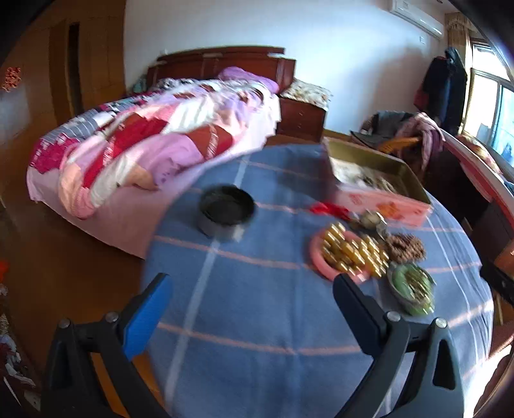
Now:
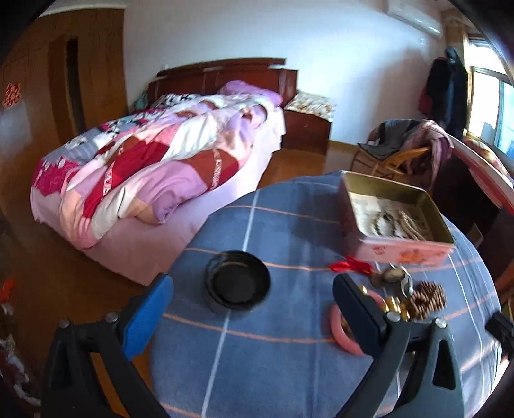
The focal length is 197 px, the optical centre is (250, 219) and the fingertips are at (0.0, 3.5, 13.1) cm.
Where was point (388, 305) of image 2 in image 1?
[365, 242]
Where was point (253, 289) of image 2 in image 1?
[240, 214]
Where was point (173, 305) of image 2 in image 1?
[167, 229]
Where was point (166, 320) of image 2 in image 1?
[159, 242]
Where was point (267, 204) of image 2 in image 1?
[256, 160]
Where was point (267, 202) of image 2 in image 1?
[256, 159]
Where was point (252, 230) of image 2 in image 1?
[243, 177]
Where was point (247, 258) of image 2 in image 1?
[236, 191]
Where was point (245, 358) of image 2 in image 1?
[229, 274]
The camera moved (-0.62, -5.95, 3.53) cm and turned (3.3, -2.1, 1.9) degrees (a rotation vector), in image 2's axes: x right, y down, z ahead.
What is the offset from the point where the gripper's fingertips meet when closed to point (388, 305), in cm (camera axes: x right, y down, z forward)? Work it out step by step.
In image 1: (365, 242)
Lens distortion: too large to triangulate
Estimated depth ≈ 15.8 cm
Right of the camera ≈ 14.8 cm
Down from the camera ≈ 9.2 cm
From the fingertips = (right, down, depth) − fingertips = (14.8, 9.2, 15.8) − (0.0, 3.5, 13.1) = (14.8, 5.7, 2.7) cm
If I closed now, would that point be between the fingertips? no
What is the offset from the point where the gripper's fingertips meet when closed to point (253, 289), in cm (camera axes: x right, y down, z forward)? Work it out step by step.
In image 1: (240, 214)
Lens distortion: small
With the camera's turn undone = (240, 214) rotated by (-3.3, 2.1, -1.9) degrees = (247, 226)
Shift in y = 226 − 289 = -63 px
Pixels from centre = 226 − 219 = 7 px
Depth = (focal length × move down − pixels from centre × move ahead) ÷ shift = (197 × (-5.95) − 7 × 3.53) ÷ (-63) = (-1172.15 − 24.71) ÷ (-63) = -1196.86 ÷ (-63) = 19.0 cm
Right of the camera ≈ 0.3 cm
Down from the camera ≈ 7.1 cm
From the fingertips = (right, down, depth) − fingertips = (0.3, 7.1, 19.0) − (0.0, 3.5, 13.1) = (0.3, 3.6, 5.9) cm
If I closed now, would that point be between the fingertips? no
